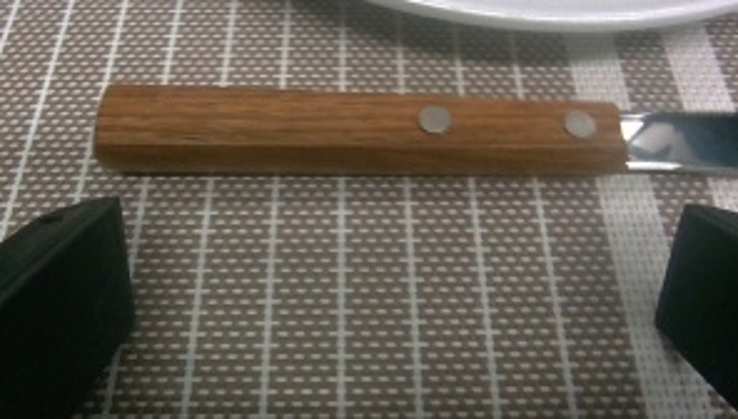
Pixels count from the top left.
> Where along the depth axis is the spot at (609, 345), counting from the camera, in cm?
Roughly 9.5 centimeters
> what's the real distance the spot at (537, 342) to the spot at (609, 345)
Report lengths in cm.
Roughly 1.2 centimeters
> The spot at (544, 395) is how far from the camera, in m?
Roughly 0.091 meters
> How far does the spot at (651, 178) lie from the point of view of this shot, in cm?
Roughly 11.0 centimeters
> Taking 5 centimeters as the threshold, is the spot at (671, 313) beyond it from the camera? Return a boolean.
True
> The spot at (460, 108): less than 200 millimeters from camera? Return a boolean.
True
